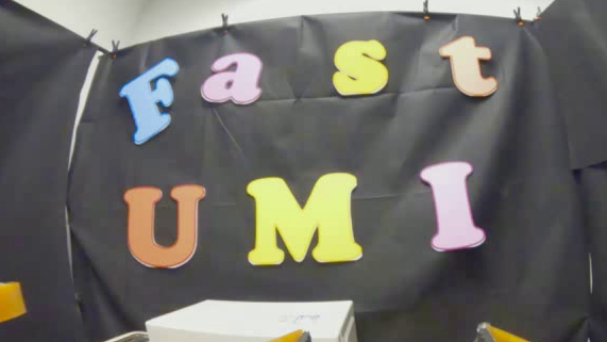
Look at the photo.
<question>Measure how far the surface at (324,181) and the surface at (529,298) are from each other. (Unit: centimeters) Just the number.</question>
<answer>77.4</answer>
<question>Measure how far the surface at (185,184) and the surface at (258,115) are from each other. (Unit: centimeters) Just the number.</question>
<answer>36.4</answer>
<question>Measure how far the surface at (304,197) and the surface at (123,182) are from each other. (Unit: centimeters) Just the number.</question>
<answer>64.9</answer>
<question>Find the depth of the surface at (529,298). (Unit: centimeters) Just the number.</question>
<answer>79.4</answer>
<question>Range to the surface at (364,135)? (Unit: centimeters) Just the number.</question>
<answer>108.5</answer>
